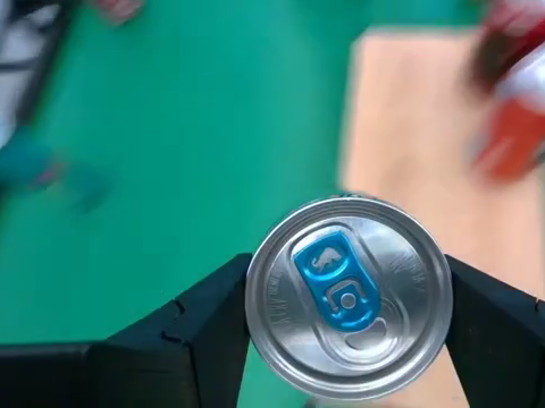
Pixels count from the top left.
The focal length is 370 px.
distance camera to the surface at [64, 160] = 52.6 cm
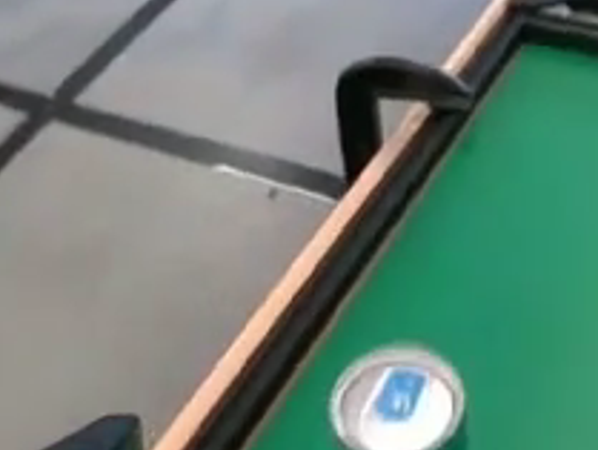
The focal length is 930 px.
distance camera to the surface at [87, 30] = 246.3 cm
